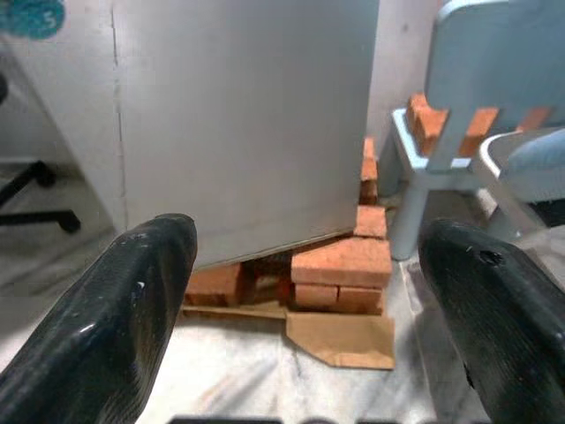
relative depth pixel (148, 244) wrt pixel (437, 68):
-49.5 cm
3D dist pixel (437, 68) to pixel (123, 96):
47.0 cm
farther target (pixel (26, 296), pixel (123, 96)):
Pixel (26, 296)
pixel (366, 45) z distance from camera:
47.3 cm
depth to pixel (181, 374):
76.8 cm
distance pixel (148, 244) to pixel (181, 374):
79.8 cm
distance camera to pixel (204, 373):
76.7 cm
